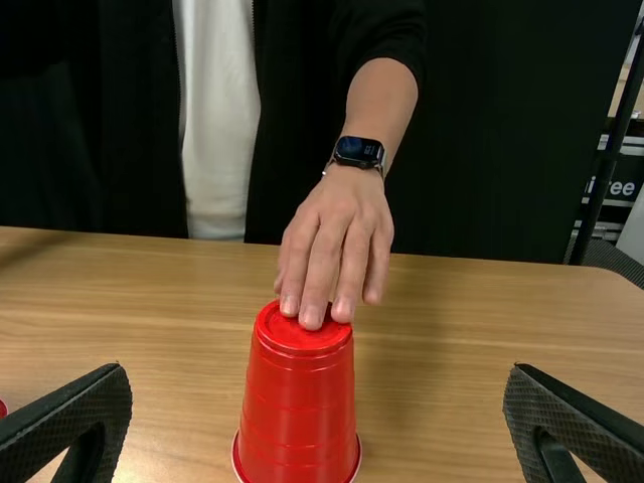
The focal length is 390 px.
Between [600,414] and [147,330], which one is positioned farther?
[147,330]

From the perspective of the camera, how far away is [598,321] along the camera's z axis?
19.02 inches

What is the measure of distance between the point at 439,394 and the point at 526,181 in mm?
599

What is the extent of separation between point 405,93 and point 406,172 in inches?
14.49

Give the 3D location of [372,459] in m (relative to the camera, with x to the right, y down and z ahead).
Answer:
(0.043, 0.161, 0.289)

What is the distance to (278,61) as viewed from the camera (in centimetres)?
58.7

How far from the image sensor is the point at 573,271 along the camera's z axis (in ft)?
2.021

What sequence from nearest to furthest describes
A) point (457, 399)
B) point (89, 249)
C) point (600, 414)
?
point (600, 414) → point (457, 399) → point (89, 249)

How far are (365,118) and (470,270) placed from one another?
327mm

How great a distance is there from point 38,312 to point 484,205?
77.6cm

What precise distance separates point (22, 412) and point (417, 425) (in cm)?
31.2

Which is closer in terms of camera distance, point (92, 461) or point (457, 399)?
point (92, 461)

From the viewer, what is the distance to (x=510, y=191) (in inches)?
31.36

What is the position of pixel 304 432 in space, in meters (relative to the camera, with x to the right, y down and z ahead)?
(-0.006, 0.108, 0.223)

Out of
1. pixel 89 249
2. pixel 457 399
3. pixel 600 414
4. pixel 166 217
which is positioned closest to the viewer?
pixel 600 414

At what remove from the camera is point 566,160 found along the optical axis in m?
0.776

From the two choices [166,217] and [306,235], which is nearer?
[306,235]

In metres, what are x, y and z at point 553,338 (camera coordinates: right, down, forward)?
(0.273, 0.109, 0.444)

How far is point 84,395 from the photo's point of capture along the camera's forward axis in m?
0.078

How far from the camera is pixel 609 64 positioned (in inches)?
28.10

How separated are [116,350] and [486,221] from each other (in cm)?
72.4

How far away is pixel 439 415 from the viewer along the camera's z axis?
13.07 inches

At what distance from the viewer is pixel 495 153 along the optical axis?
0.766m
